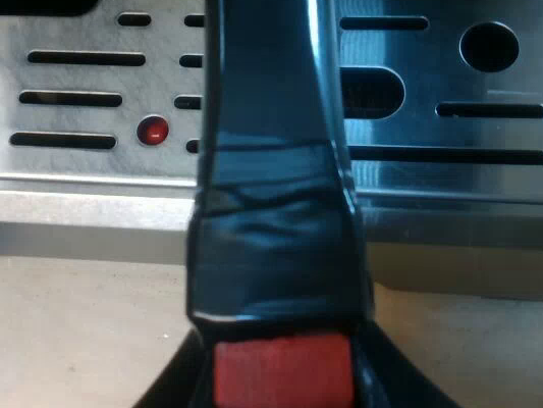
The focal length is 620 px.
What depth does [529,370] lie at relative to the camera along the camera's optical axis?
0.232m

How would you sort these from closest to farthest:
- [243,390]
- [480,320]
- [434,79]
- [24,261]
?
[243,390] < [434,79] < [480,320] < [24,261]

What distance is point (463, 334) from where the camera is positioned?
23.8cm

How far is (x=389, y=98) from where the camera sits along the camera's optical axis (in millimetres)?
210

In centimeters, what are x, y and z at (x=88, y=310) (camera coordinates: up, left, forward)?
(-4.3, 7.4, 25.3)

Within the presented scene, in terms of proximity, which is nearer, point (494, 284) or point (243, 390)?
point (243, 390)

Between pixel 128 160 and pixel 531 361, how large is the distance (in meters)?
0.164

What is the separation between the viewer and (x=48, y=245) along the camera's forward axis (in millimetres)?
227

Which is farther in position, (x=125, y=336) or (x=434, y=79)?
(x=125, y=336)

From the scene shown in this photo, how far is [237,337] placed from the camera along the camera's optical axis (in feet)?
0.283

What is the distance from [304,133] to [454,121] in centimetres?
12.1

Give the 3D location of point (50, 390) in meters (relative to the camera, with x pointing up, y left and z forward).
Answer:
(-0.073, 0.087, 0.244)

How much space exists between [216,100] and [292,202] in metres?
0.021

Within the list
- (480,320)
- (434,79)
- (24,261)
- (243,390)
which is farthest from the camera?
(24,261)

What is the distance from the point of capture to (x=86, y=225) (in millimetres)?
210

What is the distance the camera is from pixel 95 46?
224 mm

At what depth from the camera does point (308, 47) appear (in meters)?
0.102

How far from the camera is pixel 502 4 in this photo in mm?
215

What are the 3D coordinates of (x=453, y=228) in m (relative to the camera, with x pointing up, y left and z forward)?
(-0.008, -0.057, 0.196)

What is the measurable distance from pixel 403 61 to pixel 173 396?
16.2 centimetres

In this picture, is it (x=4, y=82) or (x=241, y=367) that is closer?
(x=241, y=367)

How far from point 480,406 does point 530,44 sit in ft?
0.424

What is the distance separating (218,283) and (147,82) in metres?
0.146
